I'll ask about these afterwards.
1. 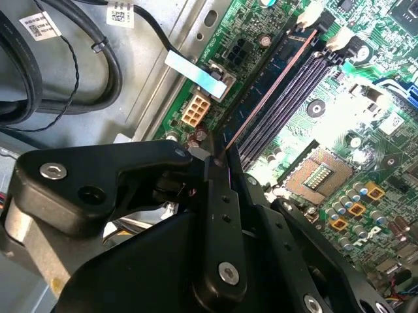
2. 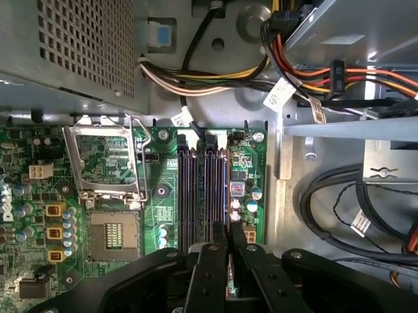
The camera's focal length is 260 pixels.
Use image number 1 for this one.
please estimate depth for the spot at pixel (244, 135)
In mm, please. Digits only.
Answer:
169
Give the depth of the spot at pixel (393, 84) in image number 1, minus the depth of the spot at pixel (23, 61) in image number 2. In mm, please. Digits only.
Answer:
82
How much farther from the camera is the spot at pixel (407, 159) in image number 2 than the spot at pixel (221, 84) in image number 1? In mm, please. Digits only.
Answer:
21
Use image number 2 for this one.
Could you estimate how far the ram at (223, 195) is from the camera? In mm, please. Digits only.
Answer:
196
